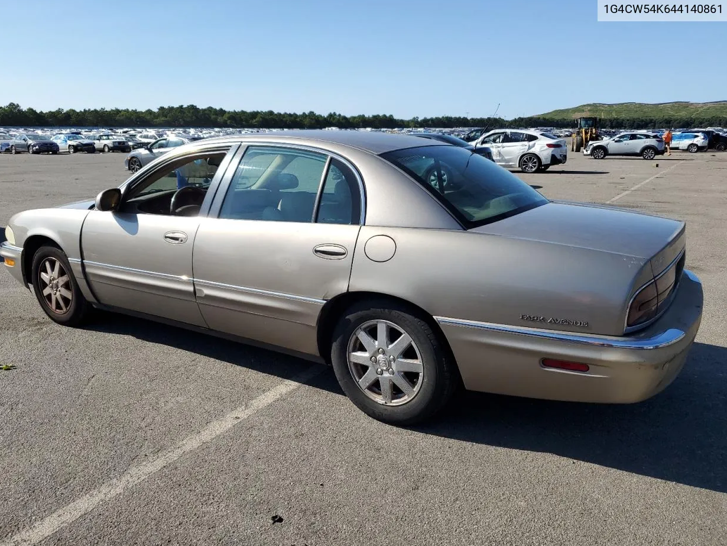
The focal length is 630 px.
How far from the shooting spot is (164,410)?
3656 millimetres

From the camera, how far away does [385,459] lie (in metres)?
3.13

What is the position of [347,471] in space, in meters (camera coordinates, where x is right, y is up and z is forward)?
(-0.08, -0.95, 3.02)

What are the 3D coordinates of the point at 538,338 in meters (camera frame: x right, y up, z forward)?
(0.82, -0.31, 2.96)

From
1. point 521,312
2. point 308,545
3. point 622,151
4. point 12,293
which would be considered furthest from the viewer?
point 622,151

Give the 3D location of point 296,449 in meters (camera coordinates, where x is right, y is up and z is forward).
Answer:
(-0.34, -0.90, 3.22)

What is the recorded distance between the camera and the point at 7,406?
3687 millimetres

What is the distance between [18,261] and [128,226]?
141 centimetres

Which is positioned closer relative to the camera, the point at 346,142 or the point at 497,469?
the point at 497,469

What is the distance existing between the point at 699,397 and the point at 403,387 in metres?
1.85

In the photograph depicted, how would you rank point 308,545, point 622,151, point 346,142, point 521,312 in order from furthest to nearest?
point 622,151, point 346,142, point 521,312, point 308,545

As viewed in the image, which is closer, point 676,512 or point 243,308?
point 676,512

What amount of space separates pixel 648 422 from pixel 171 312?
3.07 m

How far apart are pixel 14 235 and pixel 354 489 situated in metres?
3.87

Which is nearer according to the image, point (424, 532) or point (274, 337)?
point (424, 532)

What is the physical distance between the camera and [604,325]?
112 inches

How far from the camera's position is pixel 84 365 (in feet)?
14.1

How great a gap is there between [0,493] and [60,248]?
8.16 ft

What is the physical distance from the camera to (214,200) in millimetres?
4055

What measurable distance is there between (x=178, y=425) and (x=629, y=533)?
2.31m

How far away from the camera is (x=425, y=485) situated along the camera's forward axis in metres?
2.91

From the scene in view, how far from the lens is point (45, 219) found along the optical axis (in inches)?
194

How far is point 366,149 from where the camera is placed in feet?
12.2
